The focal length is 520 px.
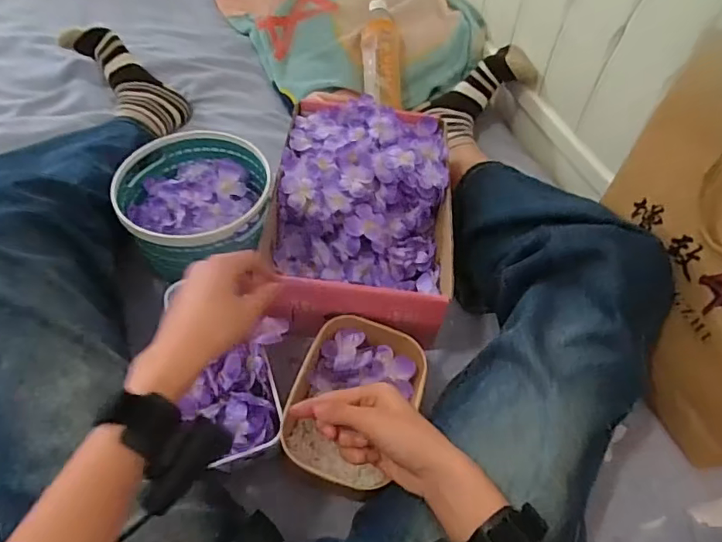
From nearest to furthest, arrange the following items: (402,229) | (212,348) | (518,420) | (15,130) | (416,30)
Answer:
(212,348)
(518,420)
(402,229)
(15,130)
(416,30)

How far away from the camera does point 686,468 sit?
53.0 centimetres

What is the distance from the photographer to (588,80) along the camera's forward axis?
699mm

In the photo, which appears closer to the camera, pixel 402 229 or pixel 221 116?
pixel 402 229

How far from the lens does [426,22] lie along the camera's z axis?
34.94 inches

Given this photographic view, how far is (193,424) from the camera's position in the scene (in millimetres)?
377

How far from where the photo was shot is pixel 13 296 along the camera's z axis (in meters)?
0.445

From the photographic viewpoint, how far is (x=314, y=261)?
669 mm

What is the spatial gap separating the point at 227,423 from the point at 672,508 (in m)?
0.445

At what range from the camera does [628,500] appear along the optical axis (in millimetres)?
520

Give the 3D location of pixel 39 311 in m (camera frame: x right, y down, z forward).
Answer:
(-0.273, 0.035, 0.445)

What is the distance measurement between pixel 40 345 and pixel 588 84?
702 millimetres

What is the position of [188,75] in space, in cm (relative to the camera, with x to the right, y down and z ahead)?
(-29.3, -33.2, 88.8)

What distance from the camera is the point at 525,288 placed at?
549 millimetres

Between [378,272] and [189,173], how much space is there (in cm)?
27.1

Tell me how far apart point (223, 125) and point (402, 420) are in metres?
0.606

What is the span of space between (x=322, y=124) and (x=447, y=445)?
1.516ft

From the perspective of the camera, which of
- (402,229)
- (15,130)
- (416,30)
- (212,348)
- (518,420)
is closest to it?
(212,348)

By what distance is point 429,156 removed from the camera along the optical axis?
67.4 cm

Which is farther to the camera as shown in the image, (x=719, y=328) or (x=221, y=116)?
(x=221, y=116)

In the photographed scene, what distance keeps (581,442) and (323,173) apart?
40.6 cm

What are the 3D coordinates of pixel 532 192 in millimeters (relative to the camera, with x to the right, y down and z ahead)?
(218, -100, 666)

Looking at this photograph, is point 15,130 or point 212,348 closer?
point 212,348
